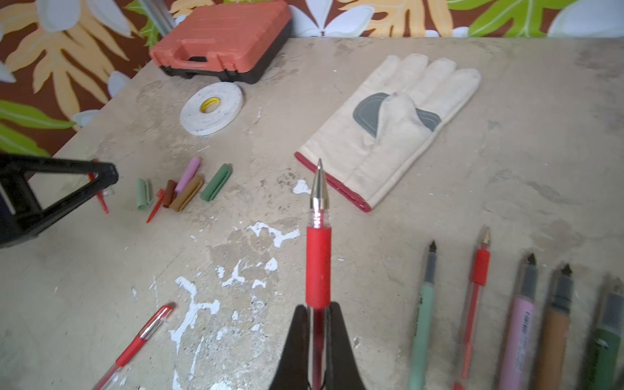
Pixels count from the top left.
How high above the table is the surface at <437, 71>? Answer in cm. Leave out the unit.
1.5
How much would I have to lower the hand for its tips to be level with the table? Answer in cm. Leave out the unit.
13.1
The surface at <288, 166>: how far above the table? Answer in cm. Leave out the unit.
0.0
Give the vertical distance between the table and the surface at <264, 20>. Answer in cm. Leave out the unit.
5.5
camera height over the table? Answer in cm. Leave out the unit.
23.5
